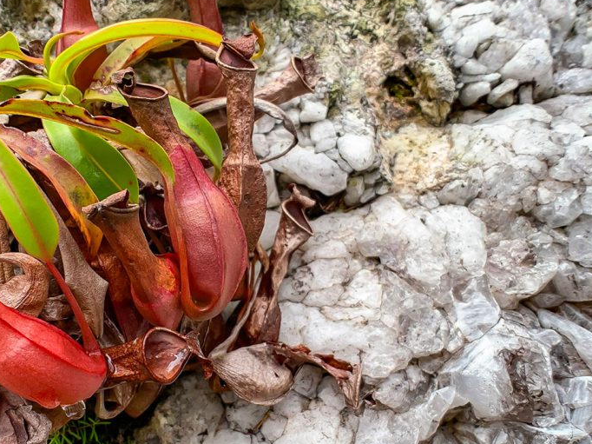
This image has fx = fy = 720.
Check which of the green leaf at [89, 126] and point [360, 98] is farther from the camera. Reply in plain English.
point [360, 98]
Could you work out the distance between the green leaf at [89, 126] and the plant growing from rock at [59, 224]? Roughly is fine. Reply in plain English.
6 cm or so.
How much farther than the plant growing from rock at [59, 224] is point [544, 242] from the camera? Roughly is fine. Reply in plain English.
That's about 10 cm.
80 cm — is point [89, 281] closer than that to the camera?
yes
